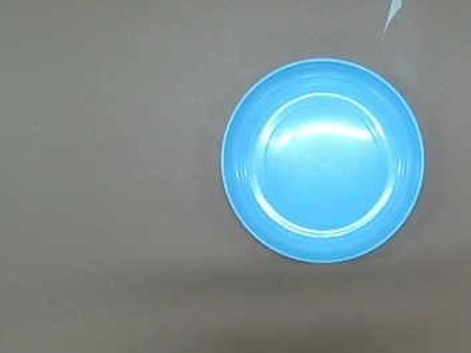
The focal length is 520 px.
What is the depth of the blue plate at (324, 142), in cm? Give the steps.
Actual size ≈ 19.8 cm
Edges: (322, 59), (322, 262)
Apparent size = 262 − 59 = 203 px
Depth = focal length × actual size / apparent size = 520 × 19.8 / 203 = 50.7 cm
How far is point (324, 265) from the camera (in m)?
0.54
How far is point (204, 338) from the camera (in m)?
0.55
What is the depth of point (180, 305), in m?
0.54
